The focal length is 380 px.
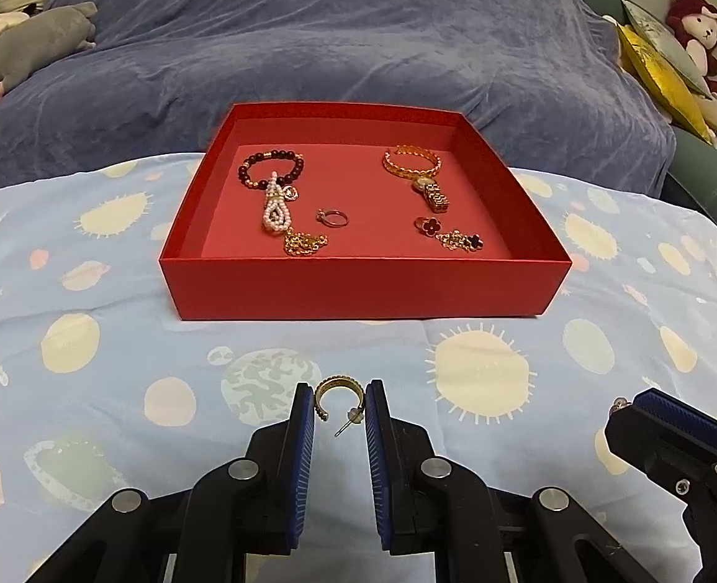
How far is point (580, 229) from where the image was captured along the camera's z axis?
333 mm

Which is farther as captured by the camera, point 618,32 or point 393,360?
point 618,32

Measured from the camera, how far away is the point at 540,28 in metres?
0.951

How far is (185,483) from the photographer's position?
0.150 m

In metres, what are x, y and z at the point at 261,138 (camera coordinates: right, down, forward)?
(-0.099, -0.159, 0.369)

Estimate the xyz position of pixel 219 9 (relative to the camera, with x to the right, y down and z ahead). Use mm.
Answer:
(-384, -810, 827)

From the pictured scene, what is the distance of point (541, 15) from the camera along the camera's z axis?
0.961 meters

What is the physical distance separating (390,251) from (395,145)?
0.557 ft

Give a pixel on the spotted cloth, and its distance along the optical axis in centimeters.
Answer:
(30, 344), 18.1 centimeters

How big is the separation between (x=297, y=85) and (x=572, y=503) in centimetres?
77.9

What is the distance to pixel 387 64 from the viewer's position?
27.53 inches

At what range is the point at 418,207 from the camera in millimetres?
319

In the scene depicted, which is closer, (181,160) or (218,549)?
(218,549)

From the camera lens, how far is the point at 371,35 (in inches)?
32.82

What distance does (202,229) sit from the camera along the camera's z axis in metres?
0.254

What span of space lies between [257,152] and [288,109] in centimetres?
5.4

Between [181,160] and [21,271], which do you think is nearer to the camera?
[21,271]

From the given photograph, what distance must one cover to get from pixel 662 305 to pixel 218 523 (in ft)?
1.246
